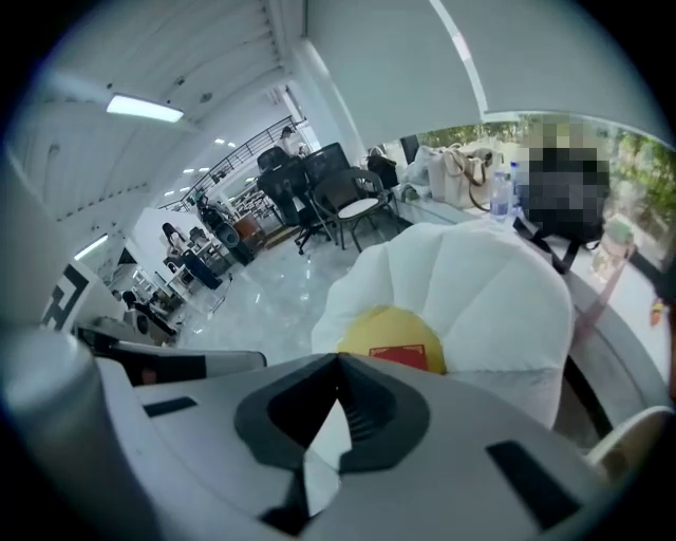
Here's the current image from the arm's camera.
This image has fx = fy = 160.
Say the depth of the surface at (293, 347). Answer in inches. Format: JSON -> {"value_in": 37}
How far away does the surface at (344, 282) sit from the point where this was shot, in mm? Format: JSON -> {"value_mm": 748}
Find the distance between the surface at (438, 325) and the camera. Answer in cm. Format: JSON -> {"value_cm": 46}
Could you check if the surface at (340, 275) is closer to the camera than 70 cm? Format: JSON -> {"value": false}
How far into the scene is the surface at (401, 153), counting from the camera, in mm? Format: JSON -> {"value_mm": 1183}
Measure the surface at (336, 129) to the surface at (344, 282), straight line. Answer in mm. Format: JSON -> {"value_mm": 2115}
